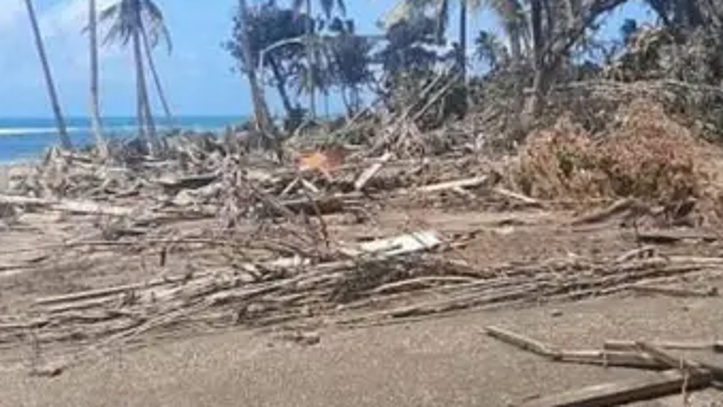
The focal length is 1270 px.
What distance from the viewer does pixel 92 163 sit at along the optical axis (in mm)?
22713

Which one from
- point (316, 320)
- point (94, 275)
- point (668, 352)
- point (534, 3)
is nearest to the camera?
point (668, 352)

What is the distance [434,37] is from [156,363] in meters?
40.9

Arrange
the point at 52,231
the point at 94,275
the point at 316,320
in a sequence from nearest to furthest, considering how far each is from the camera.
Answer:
the point at 316,320 < the point at 94,275 < the point at 52,231

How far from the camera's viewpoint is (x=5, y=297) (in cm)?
1052

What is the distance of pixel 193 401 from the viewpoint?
7.06 m

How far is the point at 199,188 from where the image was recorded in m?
16.6

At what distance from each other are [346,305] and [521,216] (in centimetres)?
373

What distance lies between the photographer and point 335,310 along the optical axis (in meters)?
8.83

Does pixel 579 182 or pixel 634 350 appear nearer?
pixel 634 350

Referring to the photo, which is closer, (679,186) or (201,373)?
(201,373)

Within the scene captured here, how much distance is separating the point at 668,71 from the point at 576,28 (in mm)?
1716

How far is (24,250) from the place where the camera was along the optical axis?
1308 centimetres

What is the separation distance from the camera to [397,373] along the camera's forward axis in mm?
7280

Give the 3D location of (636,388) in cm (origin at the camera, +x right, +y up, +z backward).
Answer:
(138, -93, -646)

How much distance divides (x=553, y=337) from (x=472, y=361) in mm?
644

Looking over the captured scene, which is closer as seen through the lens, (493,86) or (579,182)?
(579,182)

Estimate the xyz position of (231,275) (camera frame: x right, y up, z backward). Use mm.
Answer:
(-979, -546, -9537)

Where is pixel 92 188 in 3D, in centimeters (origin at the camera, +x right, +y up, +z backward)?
(-410, 23, -1923)

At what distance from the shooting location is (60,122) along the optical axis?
1628 inches

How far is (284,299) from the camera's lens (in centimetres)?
896

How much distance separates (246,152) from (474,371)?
1479 cm

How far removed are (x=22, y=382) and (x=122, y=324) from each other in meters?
1.19
